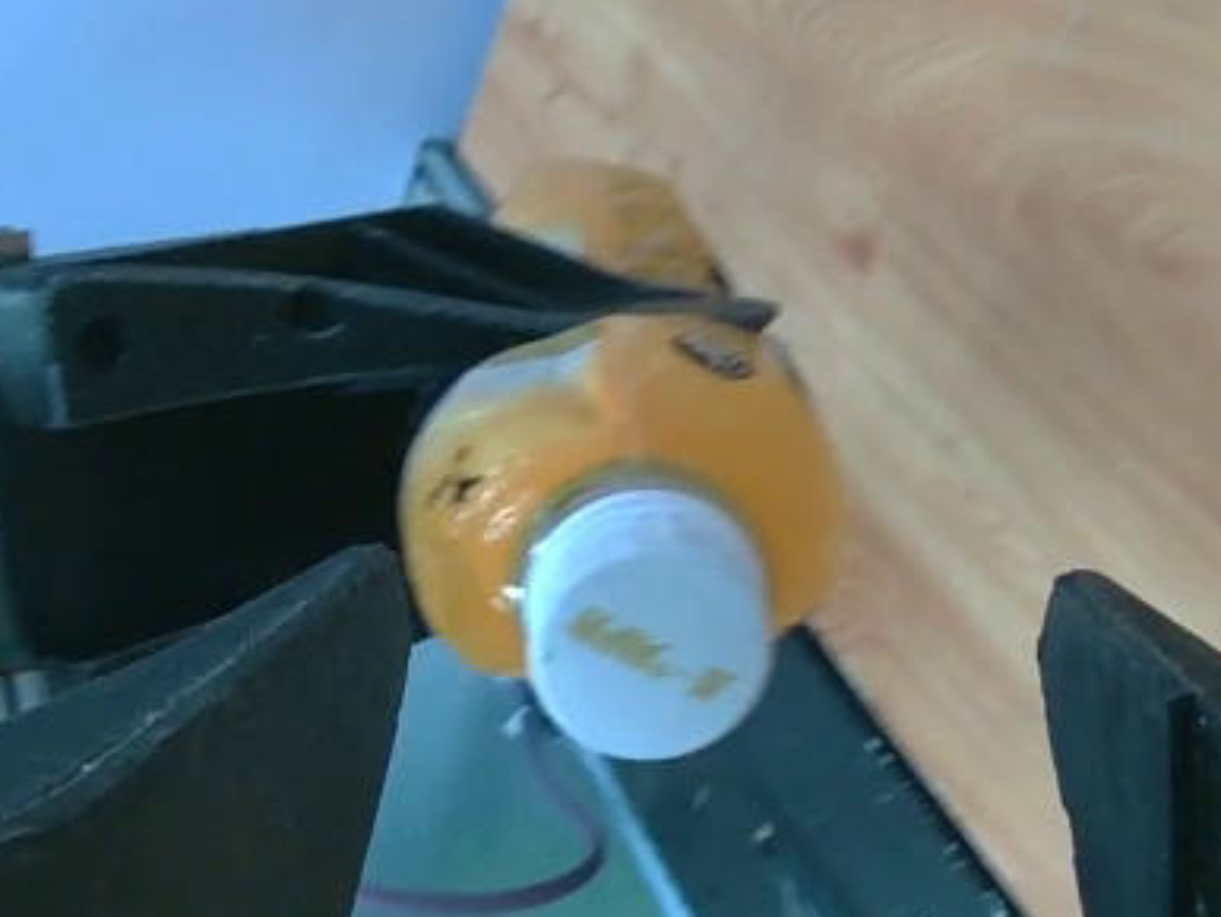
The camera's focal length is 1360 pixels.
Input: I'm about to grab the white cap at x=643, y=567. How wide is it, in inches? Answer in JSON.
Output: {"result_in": 1.1}
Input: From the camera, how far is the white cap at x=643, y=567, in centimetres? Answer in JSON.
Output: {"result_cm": 15.9}
